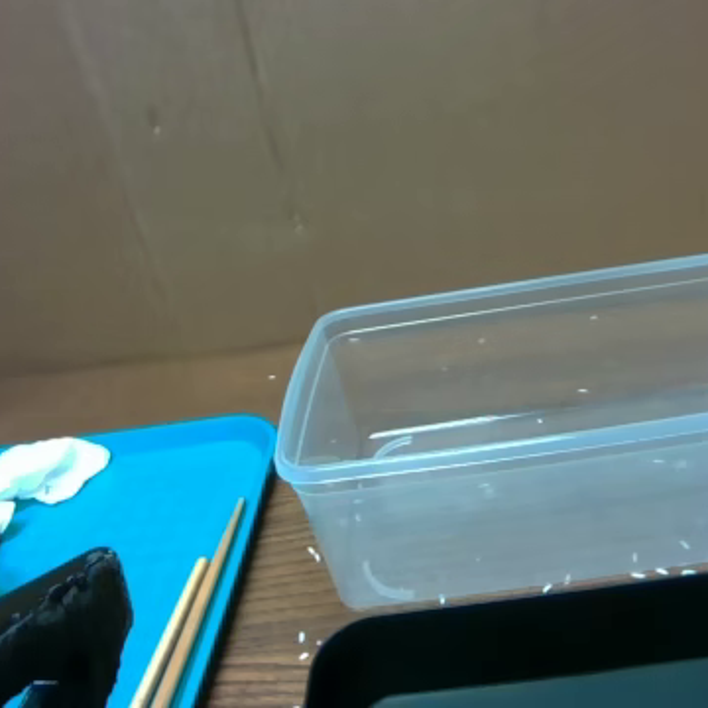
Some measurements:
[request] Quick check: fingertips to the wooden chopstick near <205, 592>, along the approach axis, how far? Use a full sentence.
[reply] Along where the gripper points, the separation between its tips and the wooden chopstick near <205, 592> is 18.6 cm.
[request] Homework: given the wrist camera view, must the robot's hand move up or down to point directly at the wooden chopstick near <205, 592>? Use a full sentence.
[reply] In the wrist camera image, pointing straight at the wooden chopstick near <205, 592> requires the gripper to move down.
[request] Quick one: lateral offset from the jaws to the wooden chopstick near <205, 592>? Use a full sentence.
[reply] To be in line with the wooden chopstick near <205, 592>, the fingertips should slide 12.2 cm left.
